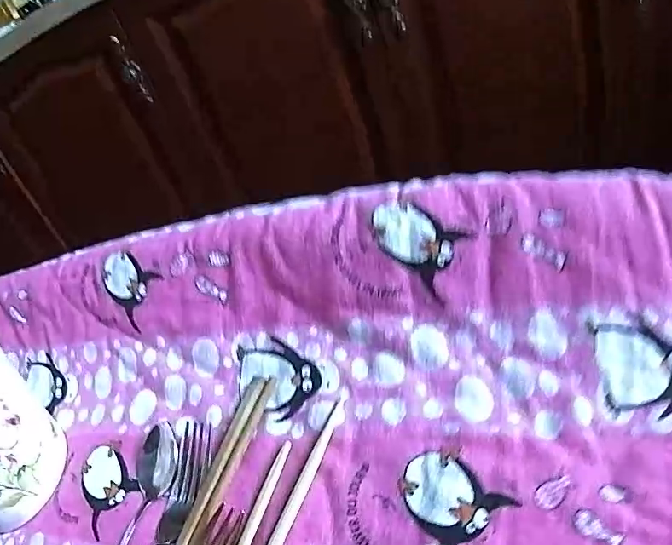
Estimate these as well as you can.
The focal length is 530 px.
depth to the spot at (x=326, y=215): 30.3 cm
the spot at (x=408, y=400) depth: 24.9 cm
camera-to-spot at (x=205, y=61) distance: 85.1 cm
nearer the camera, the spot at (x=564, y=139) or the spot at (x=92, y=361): the spot at (x=92, y=361)
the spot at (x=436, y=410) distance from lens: 24.1 cm
